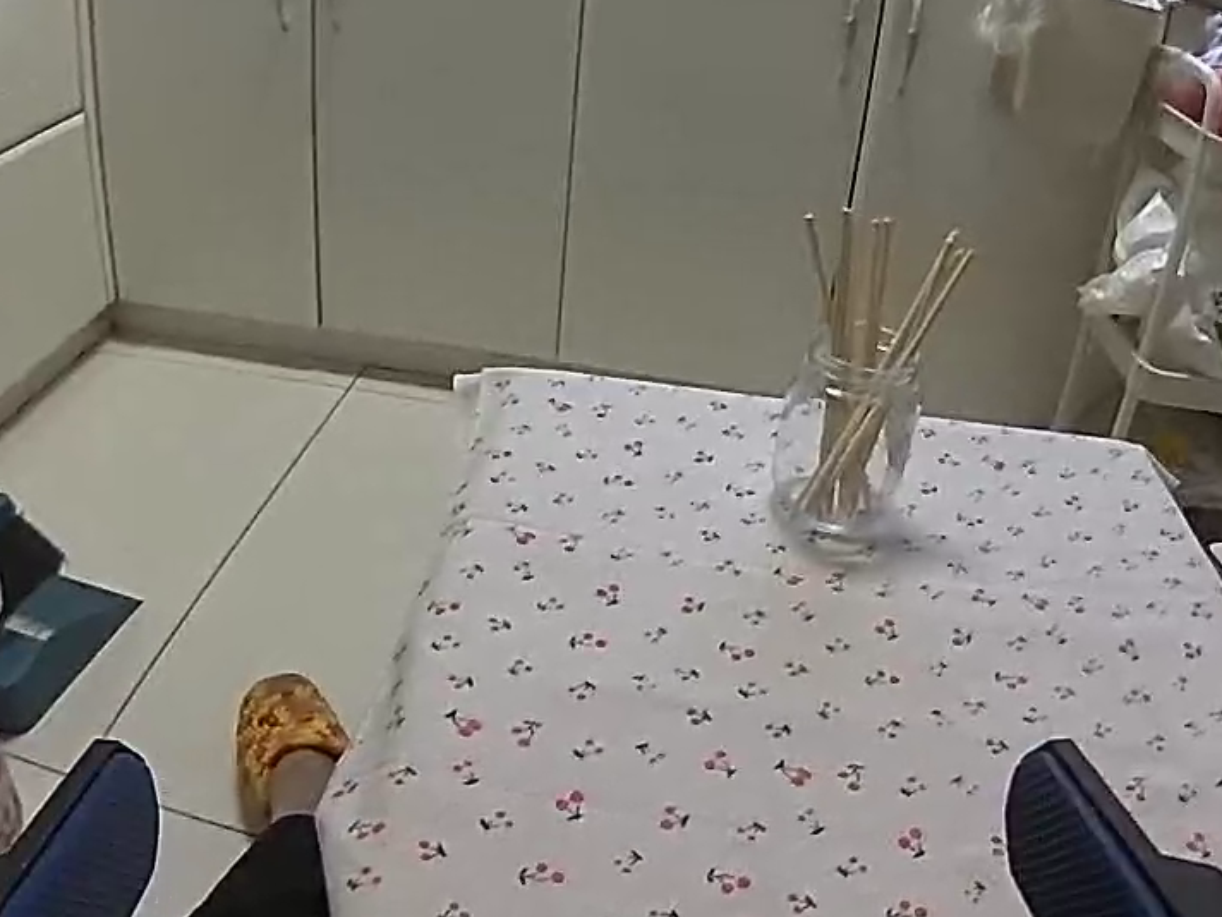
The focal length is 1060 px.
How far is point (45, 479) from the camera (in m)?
1.35
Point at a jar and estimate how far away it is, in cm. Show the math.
Location: (845, 433)
Edge pixels: (776, 438), (908, 456)
Size in pixels = sqrt((908 - 776)^2 + (456 - 438)^2) = 133 px
Physical size ≈ 8.4 cm
Distance = focal length * physical size / size in pixels = 1060 * 8.4 / 133 = 66.9 cm
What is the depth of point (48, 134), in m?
1.36
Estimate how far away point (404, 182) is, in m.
1.45
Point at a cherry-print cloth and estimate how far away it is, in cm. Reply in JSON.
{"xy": [665, 821], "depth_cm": 46.3}
